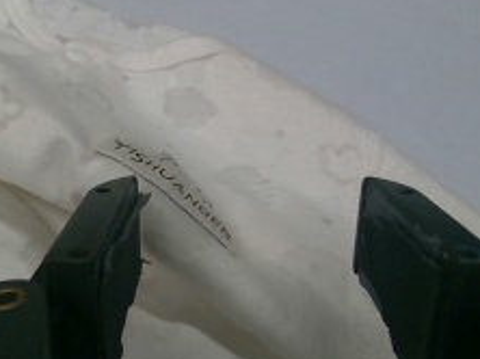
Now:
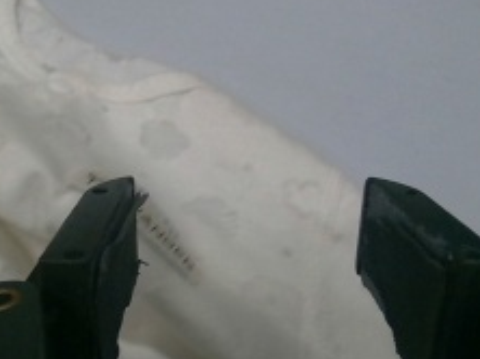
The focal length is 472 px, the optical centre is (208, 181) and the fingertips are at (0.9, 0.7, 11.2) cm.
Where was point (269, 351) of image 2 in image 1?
[316, 323]
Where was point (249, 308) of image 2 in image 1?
[292, 278]
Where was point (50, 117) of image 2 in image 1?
[69, 86]
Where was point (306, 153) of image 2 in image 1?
[341, 116]
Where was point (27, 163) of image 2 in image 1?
[49, 129]
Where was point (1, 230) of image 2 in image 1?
[23, 204]
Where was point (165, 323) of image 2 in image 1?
[205, 295]
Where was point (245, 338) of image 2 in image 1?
[291, 310]
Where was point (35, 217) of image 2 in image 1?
[60, 186]
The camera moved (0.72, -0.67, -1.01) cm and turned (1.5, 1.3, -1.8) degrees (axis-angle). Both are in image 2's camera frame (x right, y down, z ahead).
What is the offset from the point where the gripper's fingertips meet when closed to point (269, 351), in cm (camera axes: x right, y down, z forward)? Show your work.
Match in image 1: (316, 323)
Lens distortion: small
Without the rotation = (316, 323) rotated by (-1.5, -1.3, 1.8) degrees = (301, 339)
Parallax in x = 301 - 269 = 32 px
Pixels from centre = 301 - 208 = 93 px
Depth = (focal length * move right - pixels from centre * move ahead) / parallax = (472 * 0.72 - 93 * (-1.01)) / 32 = (339.84 - (-93.93)) / 32 = 433.77 / 32 = 13.6 cm
Right of the camera = (x - centre x) * depth / focal length = (269 - 208) * 13.6 / 472 = 1.8 cm
Down from the camera = (y - centre y) * depth / focal length = (351 - 181) * 13.6 / 472 = 4.9 cm
From the fingertips = (right, down, depth) - fingertips = (1.8, 4.9, 13.6) - (0.9, 0.7, 11.2) = (0.9, 4.2, 2.4) cm
Is that point where the fingertips would close? no
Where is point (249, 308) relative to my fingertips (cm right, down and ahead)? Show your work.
Match in image 1: (292, 278)
Lens distortion: small
Without the rotation = (292, 278) rotated by (-1.5, -1.3, 1.8) degrees = (278, 293)
Parallax in x = 278 - 249 = 29 px
Pixels from centre = 278 - 208 = 70 px
Depth = (focal length * move right - pixels from centre * move ahead) / parallax = (472 * 0.72 - 70 * (-1.01)) / 29 = (339.84 - (-70.7)) / 29 = 410.54 / 29 = 14.2 cm
Right of the camera = (x - centre x) * depth / focal length = (249 - 208) * 14.2 / 472 = 1.2 cm
Down from the camera = (y - centre y) * depth / focal length = (308 - 181) * 14.2 / 472 = 3.8 cm
From the fingertips = (right, down, depth) - fingertips = (1.2, 3.8, 14.2) - (0.9, 0.7, 11.2) = (0.3, 3.1, 3.0) cm
Is that point where the fingertips would close? no
